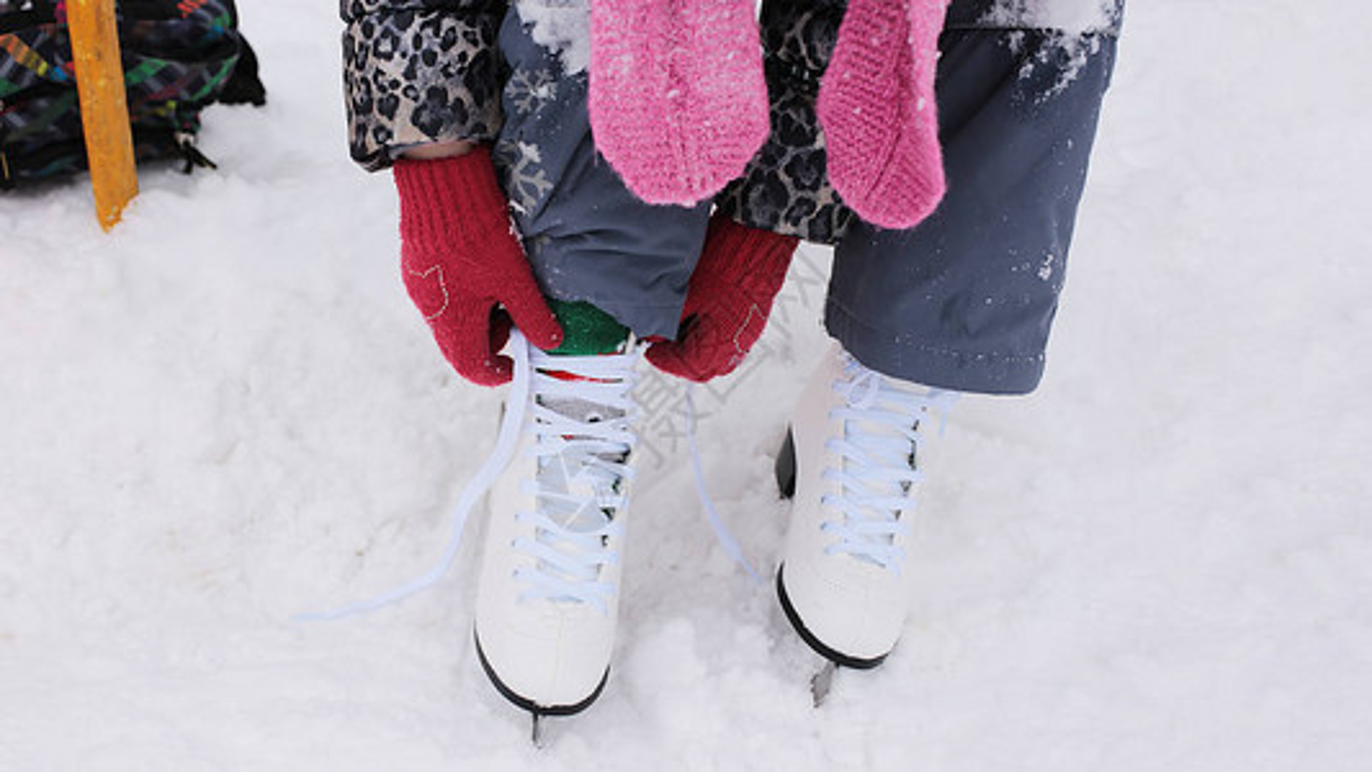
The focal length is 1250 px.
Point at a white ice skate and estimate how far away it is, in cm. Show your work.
Pixel: (559, 536)
Edges: (534, 716), (585, 356)
Span in pixels = sqrt((585 - 534)^2 + (716 - 356)^2) = 364 px
Real span: about 24.5 cm
Distance = focal length * real span / span in pixels = 1250 * 24.5 / 364 = 84.1 cm
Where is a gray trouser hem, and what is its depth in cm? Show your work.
Pixel: (933, 358)
Edges: (825, 325), (1036, 384)
Span in pixels = sqrt((1036 - 825)^2 + (384 - 325)^2) = 219 px
Real span: about 14.4 cm
Distance = focal length * real span / span in pixels = 1250 * 14.4 / 219 = 82.2 cm
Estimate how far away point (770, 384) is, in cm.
109.2
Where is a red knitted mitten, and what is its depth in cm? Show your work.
Pixel: (467, 263)
Edges: (431, 160), (508, 379)
Span in pixels = sqrt((508 - 431)^2 + (379 - 160)^2) = 232 px
Real span: about 14.5 cm
Distance = focal length * real span / span in pixels = 1250 * 14.5 / 232 = 78.1 cm
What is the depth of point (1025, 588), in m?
0.920
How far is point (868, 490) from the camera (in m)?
0.873
